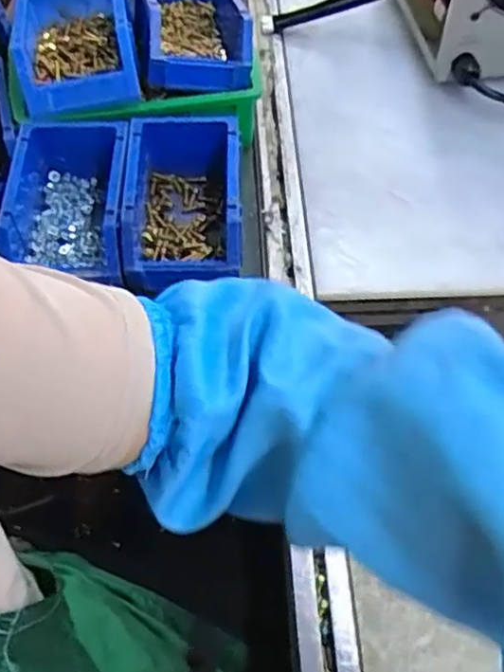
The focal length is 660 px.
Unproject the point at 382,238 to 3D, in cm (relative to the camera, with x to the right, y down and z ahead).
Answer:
(12.9, -9.6, 65.9)

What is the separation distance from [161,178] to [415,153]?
0.912 feet

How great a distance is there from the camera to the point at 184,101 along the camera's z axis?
24.95 inches

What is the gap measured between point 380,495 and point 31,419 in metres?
0.130

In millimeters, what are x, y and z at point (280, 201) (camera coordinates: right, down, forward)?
(30, -140, 690)

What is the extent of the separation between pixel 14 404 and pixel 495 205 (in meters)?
0.561

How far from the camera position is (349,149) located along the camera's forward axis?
2.439 ft

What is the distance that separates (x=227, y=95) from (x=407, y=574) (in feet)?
1.683

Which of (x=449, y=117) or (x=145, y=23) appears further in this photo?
(x=449, y=117)

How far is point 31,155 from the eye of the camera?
2.059 feet

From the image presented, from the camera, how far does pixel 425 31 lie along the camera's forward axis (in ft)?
2.764

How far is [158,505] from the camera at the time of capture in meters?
0.283

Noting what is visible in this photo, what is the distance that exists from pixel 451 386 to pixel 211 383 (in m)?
0.098

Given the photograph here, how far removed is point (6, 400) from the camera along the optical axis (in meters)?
0.233

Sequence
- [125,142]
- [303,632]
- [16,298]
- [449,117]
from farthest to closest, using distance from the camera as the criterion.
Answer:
[449,117]
[125,142]
[303,632]
[16,298]

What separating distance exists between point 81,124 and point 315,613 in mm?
472

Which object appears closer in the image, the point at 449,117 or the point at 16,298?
the point at 16,298

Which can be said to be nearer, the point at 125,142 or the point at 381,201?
the point at 125,142

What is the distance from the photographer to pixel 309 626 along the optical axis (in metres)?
0.447

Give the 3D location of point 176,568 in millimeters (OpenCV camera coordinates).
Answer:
(-72, 222, 617)

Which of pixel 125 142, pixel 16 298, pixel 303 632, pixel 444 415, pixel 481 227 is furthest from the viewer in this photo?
pixel 481 227

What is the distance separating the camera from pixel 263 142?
2.431ft

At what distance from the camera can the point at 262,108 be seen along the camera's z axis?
0.769 m
